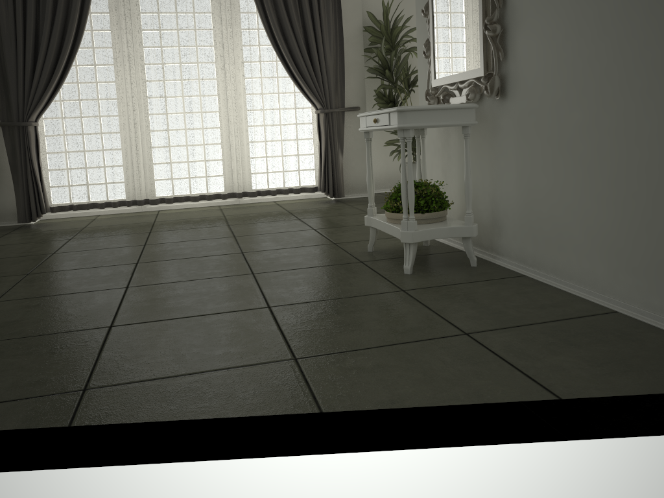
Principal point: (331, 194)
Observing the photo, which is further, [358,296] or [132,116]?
[132,116]

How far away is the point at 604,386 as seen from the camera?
4.91ft

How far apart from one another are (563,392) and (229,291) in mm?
1573

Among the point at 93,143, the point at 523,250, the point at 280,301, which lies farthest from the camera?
the point at 93,143

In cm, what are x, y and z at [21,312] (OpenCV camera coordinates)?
(-133, 51, 246)

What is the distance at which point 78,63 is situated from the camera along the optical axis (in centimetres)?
536

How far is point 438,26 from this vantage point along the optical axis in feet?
10.6

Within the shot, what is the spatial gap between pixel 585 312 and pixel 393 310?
70 cm

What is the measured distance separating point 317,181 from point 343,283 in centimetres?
347

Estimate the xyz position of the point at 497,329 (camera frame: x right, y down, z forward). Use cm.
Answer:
(56, 46, 196)

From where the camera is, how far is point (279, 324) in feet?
6.98

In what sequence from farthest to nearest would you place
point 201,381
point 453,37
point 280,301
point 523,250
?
point 453,37 > point 523,250 > point 280,301 > point 201,381

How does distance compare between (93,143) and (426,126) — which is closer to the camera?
(426,126)

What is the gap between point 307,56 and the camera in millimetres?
5647

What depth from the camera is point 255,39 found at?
579cm

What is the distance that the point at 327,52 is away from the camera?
18.9ft

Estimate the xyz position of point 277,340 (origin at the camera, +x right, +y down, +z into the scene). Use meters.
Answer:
(-0.18, 0.50, 1.96)

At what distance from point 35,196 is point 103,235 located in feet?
3.75

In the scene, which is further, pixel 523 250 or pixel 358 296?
pixel 523 250

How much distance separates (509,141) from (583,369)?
1.36 metres

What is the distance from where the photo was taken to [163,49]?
217 inches

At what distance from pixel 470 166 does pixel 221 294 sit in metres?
1.34

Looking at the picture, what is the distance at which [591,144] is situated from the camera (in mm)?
2185
